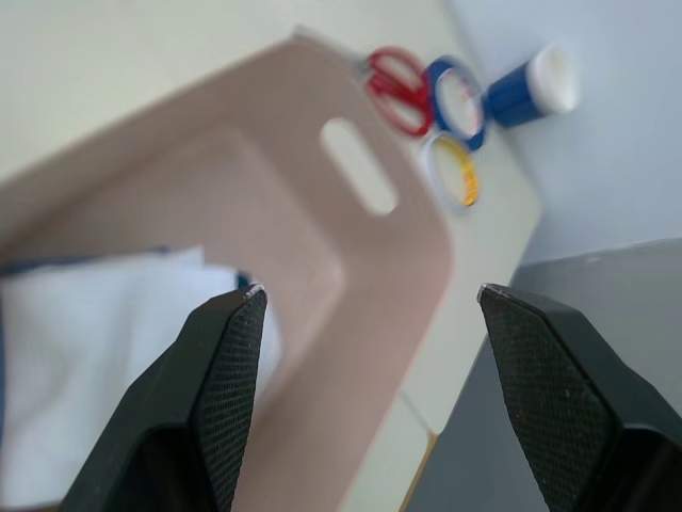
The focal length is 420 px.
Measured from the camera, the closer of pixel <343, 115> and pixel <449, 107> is pixel <343, 115>.
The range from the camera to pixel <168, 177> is 251 mm.
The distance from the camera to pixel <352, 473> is 170 mm.
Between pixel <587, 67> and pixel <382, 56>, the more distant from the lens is pixel <587, 67>.
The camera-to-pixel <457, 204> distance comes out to 469 mm.
